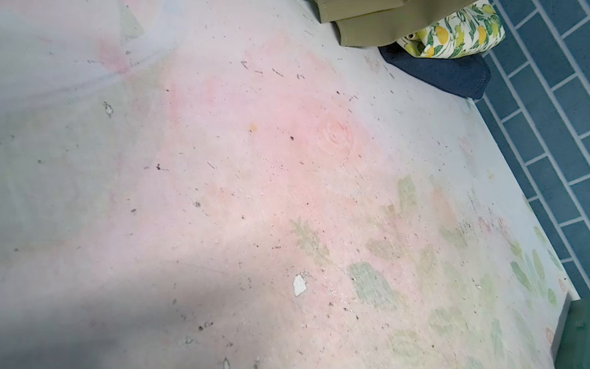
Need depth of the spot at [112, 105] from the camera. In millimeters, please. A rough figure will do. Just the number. 151
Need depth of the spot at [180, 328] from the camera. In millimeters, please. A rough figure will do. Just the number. 122
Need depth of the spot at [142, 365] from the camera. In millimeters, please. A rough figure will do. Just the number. 108
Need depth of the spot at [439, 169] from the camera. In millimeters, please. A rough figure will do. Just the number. 339
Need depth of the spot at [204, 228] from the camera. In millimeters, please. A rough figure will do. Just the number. 148
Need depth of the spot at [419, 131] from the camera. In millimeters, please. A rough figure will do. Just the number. 348
